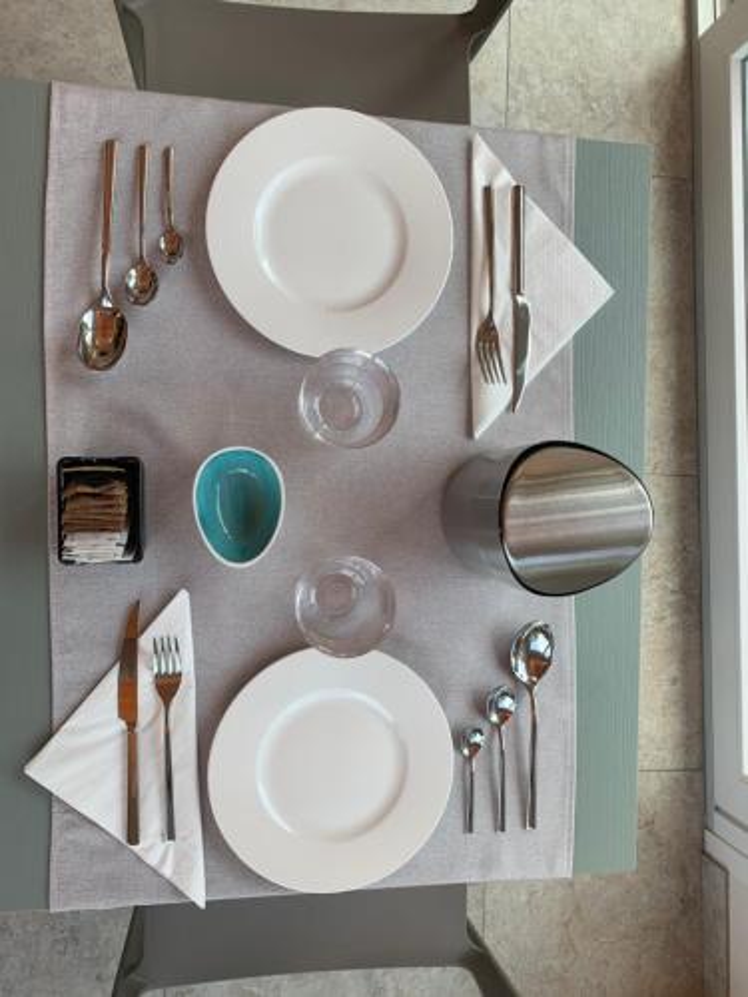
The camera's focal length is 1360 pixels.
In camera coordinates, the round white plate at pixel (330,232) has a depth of 4.3 feet.
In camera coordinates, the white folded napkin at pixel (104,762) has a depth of 4.2 feet.
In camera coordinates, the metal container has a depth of 3.9 feet.
